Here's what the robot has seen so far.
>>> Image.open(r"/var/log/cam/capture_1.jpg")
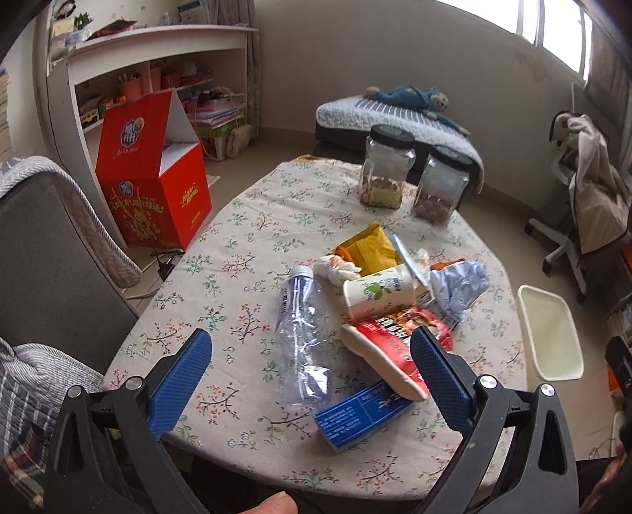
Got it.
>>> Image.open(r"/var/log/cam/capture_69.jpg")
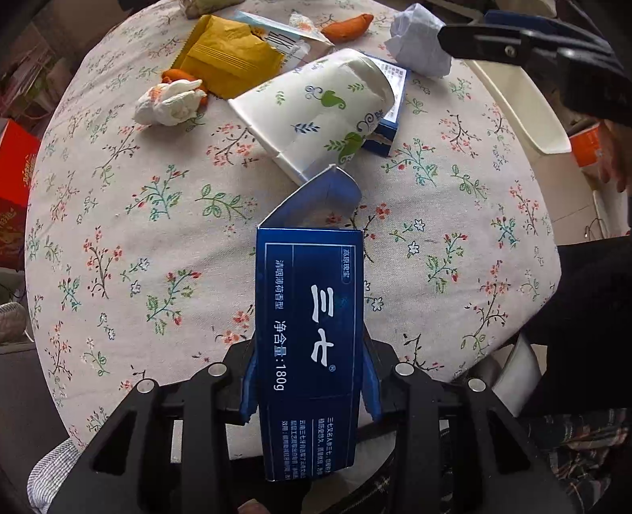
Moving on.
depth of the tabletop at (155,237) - 14.9 centimeters
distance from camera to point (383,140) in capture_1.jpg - 42.3 centimeters
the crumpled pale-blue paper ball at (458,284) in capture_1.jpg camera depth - 29.6 centimeters
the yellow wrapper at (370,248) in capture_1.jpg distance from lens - 37.6 centimeters
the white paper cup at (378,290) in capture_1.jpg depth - 26.7 centimeters
